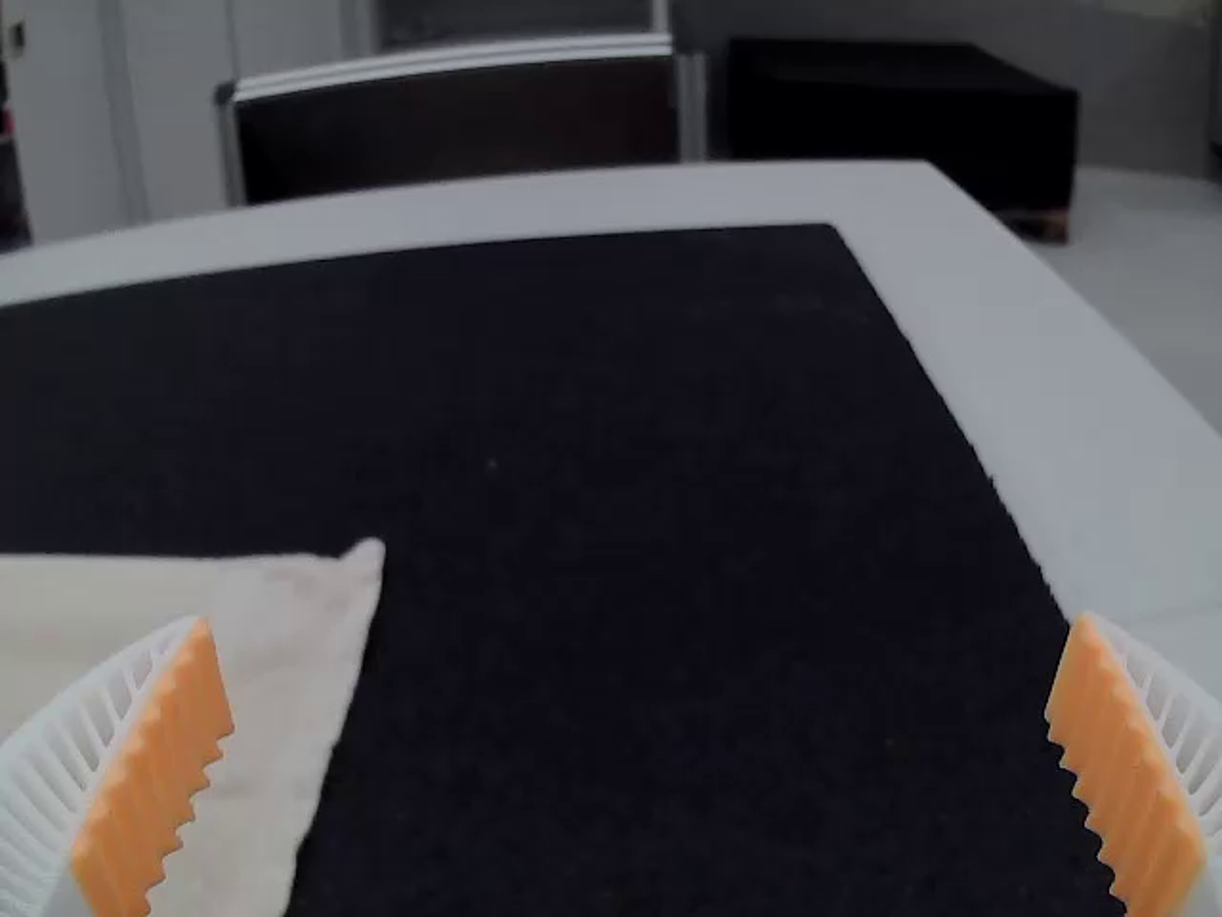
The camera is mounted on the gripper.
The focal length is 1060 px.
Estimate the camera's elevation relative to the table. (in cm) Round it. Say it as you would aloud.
Twenty-five centimetres.
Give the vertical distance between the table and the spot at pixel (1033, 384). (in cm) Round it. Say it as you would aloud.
Zero centimetres.
